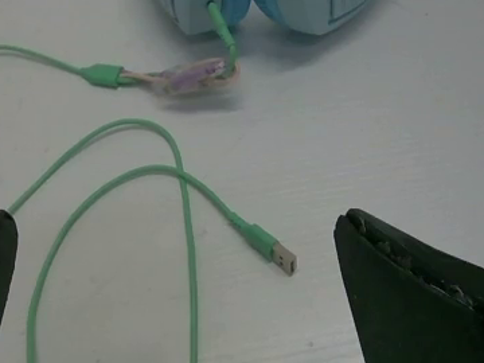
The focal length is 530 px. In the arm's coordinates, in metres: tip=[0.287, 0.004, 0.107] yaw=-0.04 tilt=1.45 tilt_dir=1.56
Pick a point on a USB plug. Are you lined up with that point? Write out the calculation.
USB plug: pixel (273, 252)
Spot straight below the gripper: (226, 338)
Gap right in the picture ≈ 0.026 m
Gap up in the picture ≈ 0.039 m
Picture right, in the arm's axes = (cos(yaw), sin(yaw)) = (cos(-0.04), sin(-0.04)) = (0.999, -0.040)
Picture up, in the arm's axes = (-sin(yaw), cos(yaw)) = (0.040, 0.999)
Move = gap right · picture right + gap up · picture up = 0.026 · (0.999, -0.040) + 0.039 · (0.040, 0.999) = (0.028, 0.038) m
New position = tip + move = (0.287, 0.004) + (0.028, 0.038) = (0.315, 0.042) m
Distance to move = √(0.028² + 0.038²) = 0.047 m
Lined up (within 0.02 m)? 0.047 ≥ 0.02, so no
